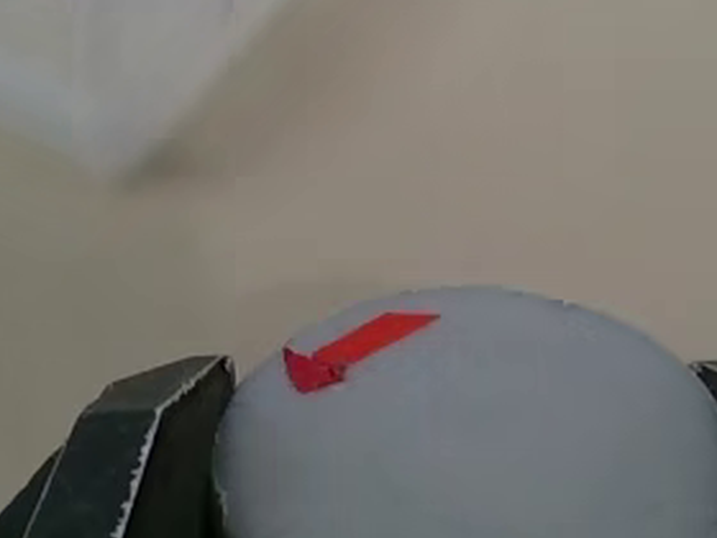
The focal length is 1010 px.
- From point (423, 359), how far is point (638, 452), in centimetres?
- 2 cm.
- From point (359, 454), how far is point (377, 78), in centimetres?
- 9 cm.
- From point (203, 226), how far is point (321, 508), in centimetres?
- 7 cm.
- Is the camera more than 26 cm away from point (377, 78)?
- No.
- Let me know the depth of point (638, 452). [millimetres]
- 84 mm.
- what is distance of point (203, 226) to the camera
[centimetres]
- 15 cm.
